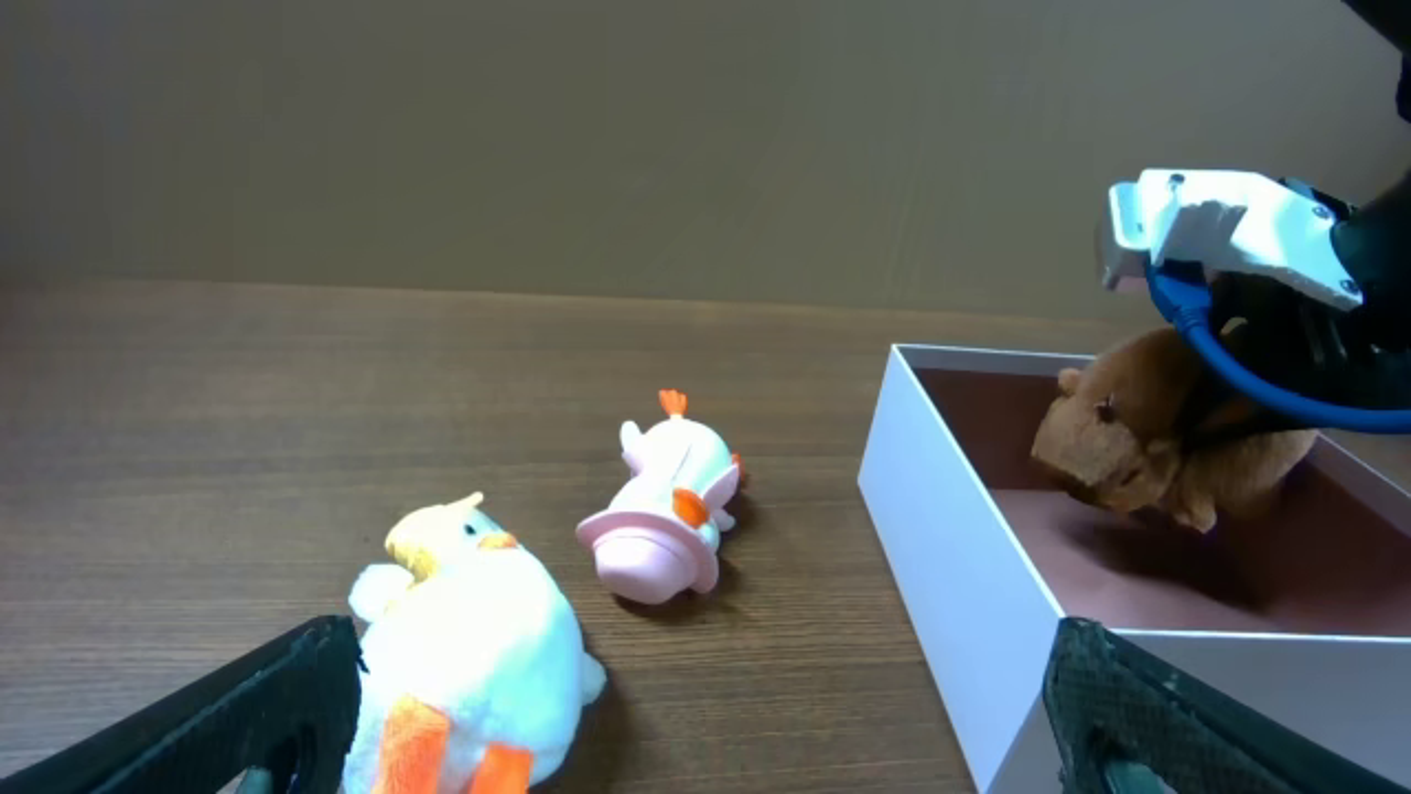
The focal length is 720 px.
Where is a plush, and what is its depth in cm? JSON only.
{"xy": [1114, 448], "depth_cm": 33.0}
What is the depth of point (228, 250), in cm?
56.9
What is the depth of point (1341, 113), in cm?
60.6
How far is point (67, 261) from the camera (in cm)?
56.0
